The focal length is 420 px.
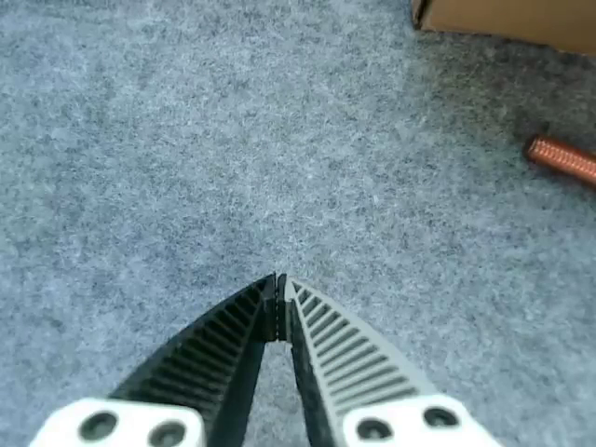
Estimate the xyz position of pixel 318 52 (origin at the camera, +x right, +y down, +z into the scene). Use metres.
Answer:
(0.007, -0.060, 0.149)

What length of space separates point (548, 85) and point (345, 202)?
81 millimetres

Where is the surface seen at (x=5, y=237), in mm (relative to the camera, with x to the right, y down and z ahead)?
(-101, 5, 146)

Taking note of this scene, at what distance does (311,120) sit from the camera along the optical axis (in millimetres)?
146

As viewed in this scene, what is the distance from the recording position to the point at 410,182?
143 mm

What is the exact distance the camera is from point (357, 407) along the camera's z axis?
0.08m

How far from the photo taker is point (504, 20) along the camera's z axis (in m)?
0.14

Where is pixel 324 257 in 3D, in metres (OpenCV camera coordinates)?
(0.009, 0.012, 0.141)

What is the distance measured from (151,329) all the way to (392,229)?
0.09 m

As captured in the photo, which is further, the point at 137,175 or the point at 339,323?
the point at 137,175

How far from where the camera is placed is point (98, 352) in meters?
0.14

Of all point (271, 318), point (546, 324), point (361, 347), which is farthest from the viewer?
point (546, 324)

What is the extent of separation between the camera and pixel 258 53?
0.15 m

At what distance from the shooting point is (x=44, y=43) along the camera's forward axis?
0.15m

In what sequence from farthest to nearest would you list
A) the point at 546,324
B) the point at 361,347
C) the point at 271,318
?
the point at 546,324
the point at 271,318
the point at 361,347

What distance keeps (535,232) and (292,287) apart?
0.08 m

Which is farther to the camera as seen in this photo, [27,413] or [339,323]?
[27,413]

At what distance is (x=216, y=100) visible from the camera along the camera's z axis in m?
0.15

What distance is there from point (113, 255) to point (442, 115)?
12.3cm

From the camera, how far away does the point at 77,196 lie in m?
0.15

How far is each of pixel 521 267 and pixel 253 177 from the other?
9.4 centimetres

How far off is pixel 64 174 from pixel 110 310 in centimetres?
5.0

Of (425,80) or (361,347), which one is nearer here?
(361,347)
